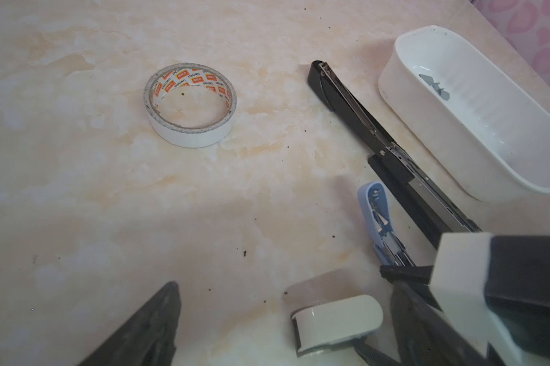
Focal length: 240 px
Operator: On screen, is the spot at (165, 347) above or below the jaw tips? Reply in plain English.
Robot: The spot at (165, 347) appears below the jaw tips in the photo.
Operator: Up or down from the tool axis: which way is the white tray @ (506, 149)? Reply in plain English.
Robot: Move down.
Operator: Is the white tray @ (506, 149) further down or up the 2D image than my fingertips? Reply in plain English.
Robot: In the 2D image, the white tray @ (506, 149) appears further up.
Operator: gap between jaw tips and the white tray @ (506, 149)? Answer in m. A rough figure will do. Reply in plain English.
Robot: My estimate: 0.44 m.
